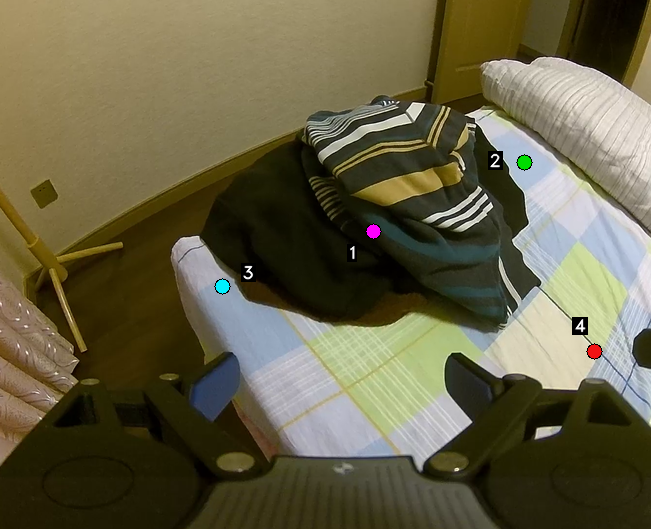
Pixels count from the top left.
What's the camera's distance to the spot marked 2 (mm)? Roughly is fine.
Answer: 583
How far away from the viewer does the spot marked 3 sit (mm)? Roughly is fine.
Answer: 448
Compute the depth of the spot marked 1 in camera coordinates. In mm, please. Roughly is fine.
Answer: 393
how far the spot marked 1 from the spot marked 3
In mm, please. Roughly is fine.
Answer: 198
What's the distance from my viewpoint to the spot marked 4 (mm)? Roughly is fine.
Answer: 420
